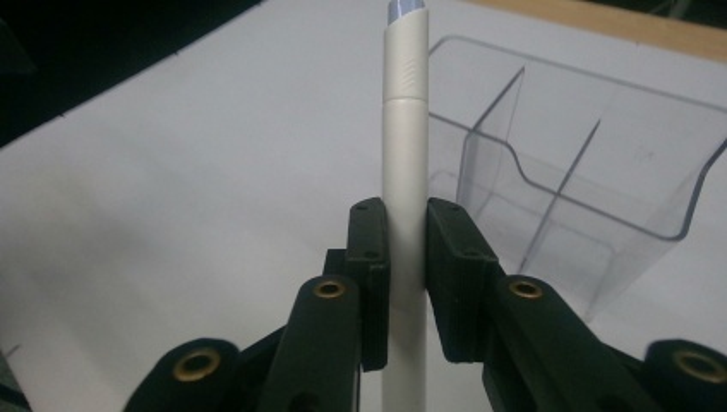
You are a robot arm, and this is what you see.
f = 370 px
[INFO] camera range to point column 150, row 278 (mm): 243
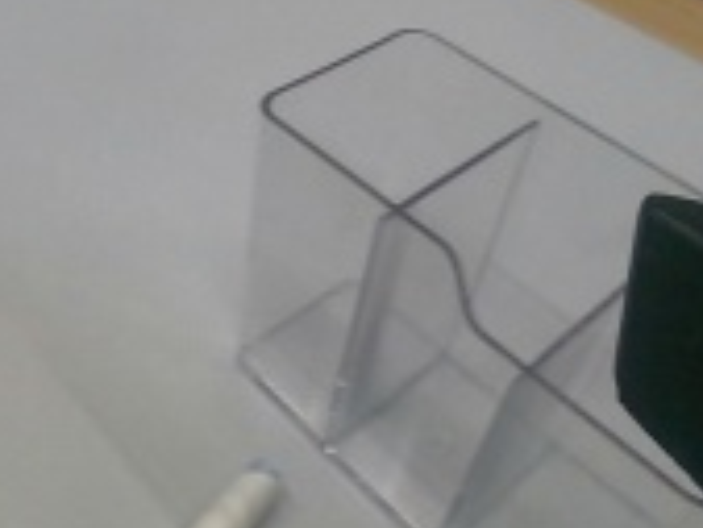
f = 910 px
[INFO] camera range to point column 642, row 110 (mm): 424
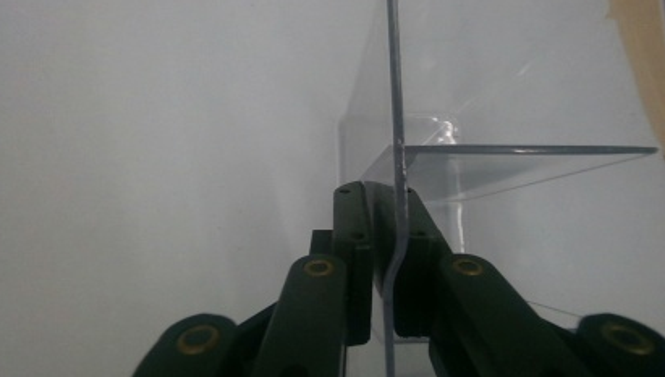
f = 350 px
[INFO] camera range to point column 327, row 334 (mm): 54
